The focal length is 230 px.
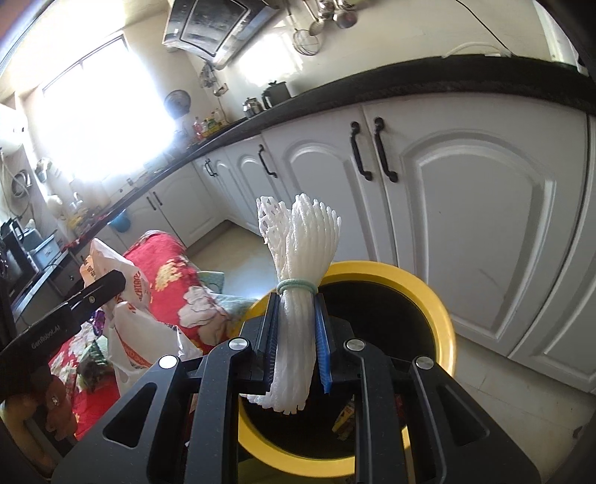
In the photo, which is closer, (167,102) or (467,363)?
(467,363)

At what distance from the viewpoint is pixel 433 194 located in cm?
34.8

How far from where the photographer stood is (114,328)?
0.104 m

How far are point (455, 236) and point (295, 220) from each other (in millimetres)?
367

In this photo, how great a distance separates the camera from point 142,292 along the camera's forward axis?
0.163 metres

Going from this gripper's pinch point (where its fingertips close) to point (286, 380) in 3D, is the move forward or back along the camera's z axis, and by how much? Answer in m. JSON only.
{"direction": "back", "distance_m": 0.034}

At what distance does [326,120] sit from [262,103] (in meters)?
0.903

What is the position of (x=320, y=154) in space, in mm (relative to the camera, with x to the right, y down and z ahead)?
(58, -216, 517)

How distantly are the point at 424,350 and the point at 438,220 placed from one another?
25.7 centimetres

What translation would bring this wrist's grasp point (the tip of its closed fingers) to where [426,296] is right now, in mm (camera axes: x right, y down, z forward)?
(141, 21, 88)

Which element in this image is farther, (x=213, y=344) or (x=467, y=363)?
(x=467, y=363)

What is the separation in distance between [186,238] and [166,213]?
27.2 cm

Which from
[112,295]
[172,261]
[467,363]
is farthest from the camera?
[467,363]

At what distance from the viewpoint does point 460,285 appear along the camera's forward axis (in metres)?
0.404

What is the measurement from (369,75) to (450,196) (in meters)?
0.236

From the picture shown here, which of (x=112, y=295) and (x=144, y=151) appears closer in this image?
(x=112, y=295)

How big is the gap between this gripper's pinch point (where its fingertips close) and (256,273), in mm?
1163

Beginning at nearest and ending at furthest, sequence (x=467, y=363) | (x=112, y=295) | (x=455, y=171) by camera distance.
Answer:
(x=112, y=295) → (x=455, y=171) → (x=467, y=363)

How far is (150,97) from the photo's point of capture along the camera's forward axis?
1.581 metres

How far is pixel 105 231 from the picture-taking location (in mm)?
1289

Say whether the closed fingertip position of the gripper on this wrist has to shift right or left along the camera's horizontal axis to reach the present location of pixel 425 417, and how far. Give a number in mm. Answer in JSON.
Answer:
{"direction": "right", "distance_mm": 36}

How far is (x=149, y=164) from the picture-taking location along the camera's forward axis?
1.791 metres

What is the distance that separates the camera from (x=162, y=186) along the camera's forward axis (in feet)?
4.958

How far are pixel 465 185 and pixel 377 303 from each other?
235 millimetres

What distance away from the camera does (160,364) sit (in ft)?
0.200

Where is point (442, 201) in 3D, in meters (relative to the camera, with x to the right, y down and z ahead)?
(0.256, -0.075, 0.338)

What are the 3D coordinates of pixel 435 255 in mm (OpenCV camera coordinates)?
(297, 24, 425)
